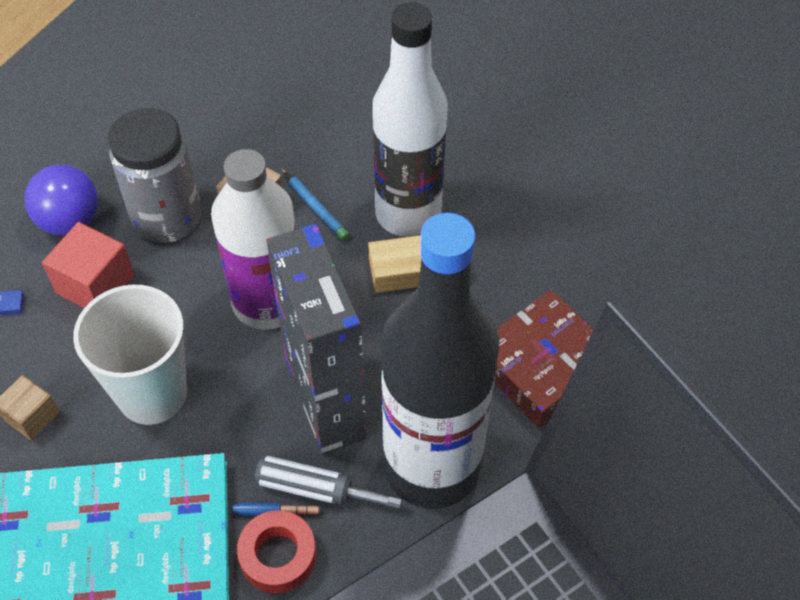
Q: The surface at <57, 110> vs the plug near <269, 507>: is the first one farther from the camera? Answer yes or no.
A: Yes.
Q: The jar near <154, 174> vs the surface at <314, 367>: is the first one farther from the camera? Answer yes or no.
A: Yes.
Q: Please give distance of the surface at <205, 524> from the cup near <133, 345>. [mm]
A: Roughly 161 mm.
Q: I'd like the distance from the camera to the box near <540, 355>. [mm]
A: Roughly 895 mm.
